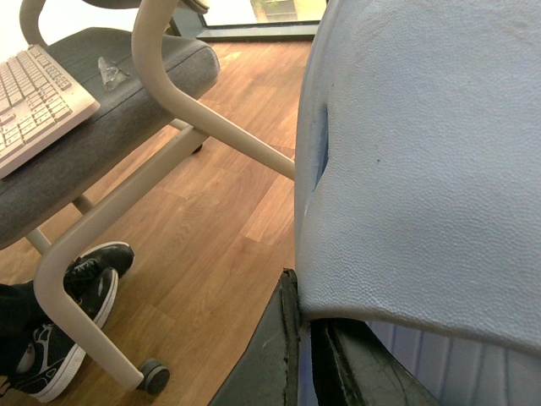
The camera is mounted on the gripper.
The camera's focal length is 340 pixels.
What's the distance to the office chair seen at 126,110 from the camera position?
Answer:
Its depth is about 14.8in.
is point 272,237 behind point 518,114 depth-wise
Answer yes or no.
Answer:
Yes.
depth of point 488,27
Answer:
Close to 2.6in.
